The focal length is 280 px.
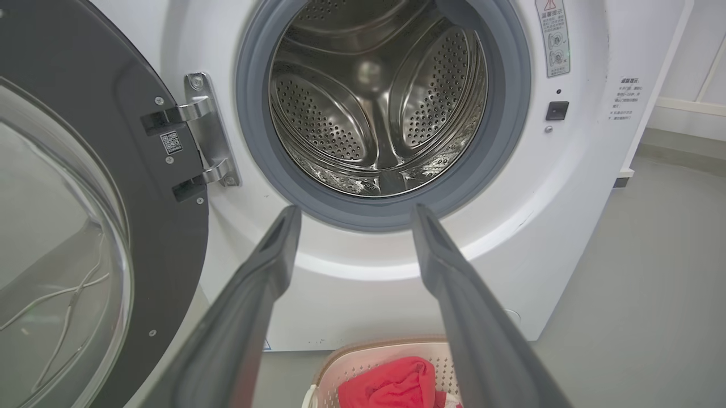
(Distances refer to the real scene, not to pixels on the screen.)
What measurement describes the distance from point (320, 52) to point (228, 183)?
0.420 m

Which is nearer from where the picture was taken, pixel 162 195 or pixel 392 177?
pixel 162 195

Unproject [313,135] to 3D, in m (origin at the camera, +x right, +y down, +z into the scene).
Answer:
(-0.130, -0.170, 0.764)

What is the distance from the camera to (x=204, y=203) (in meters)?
0.326

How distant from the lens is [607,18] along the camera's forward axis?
262 mm

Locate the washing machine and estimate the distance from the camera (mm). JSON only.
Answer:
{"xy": [568, 227], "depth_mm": 397}

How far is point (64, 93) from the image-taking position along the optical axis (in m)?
0.203

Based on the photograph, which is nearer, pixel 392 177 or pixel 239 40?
pixel 239 40

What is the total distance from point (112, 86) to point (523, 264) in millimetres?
550

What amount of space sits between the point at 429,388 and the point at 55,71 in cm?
52.2

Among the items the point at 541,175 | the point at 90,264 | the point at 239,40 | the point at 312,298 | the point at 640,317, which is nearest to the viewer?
the point at 90,264

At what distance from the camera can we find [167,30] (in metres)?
0.273

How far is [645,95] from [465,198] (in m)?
0.231

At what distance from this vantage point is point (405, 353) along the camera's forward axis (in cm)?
45.3

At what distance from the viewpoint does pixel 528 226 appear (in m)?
0.393

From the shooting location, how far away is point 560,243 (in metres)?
0.412

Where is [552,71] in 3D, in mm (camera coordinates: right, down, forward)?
(216, -143, 306)

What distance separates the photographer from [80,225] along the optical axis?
0.221 metres
